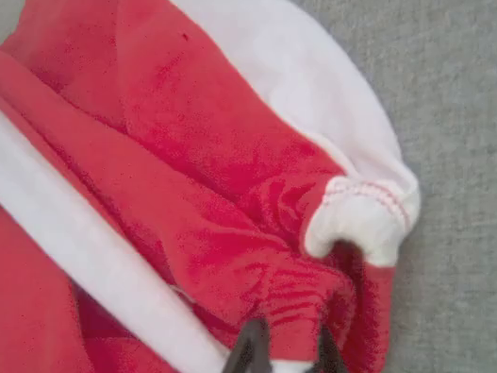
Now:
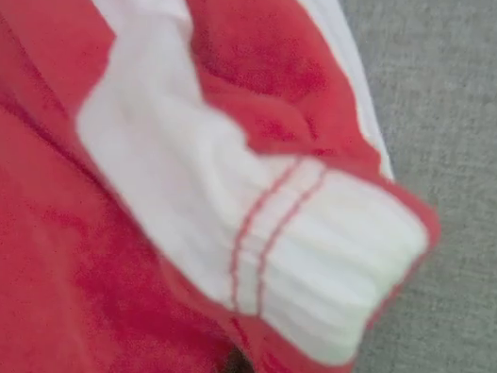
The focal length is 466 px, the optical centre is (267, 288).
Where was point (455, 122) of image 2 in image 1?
[462, 181]
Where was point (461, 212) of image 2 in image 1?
[487, 277]
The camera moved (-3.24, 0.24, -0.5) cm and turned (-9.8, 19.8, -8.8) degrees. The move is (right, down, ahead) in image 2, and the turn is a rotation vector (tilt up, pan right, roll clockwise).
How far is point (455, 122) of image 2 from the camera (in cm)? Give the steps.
In image 1: (462, 181)
Lens distortion: small
Without the rotation = (462, 181) rotated by (9.8, -19.8, 8.8) degrees = (315, 124)
Shift in x = 315 - 455 = -140 px
Pixels from centre = 315 - 267 = 48 px
Depth = (focal length * move right - pixels from centre * move ahead) / shift = (466 * (-3.24) - 48 * (-0.5)) / (-140) = (-1509.84 - (-24)) / (-140) = -1485.84 / (-140) = 10.6 cm
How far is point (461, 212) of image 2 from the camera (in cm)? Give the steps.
In image 1: (487, 277)
Lens distortion: small
Without the rotation = (487, 277) rotated by (9.8, -19.8, 8.8) degrees = (319, 220)
Shift in x = 319 - 461 = -142 px
Pixels from centre = 319 - 267 = 52 px
Depth = (focal length * move right - pixels from centre * move ahead) / shift = (466 * (-3.24) - 52 * (-0.5)) / (-142) = (-1509.84 - (-26)) / (-142) = -1483.84 / (-142) = 10.4 cm
